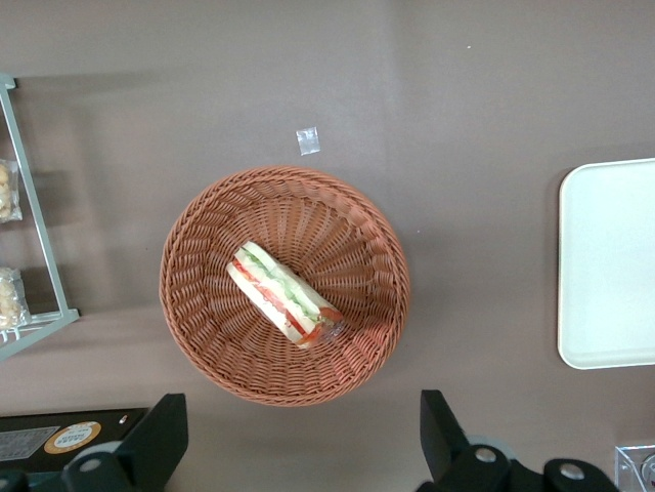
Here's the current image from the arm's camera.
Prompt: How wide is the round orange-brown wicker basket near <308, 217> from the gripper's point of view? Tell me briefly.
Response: Just about 29.3 centimeters.

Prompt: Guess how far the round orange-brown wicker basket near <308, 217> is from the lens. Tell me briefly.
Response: It's 49.5 centimeters away.

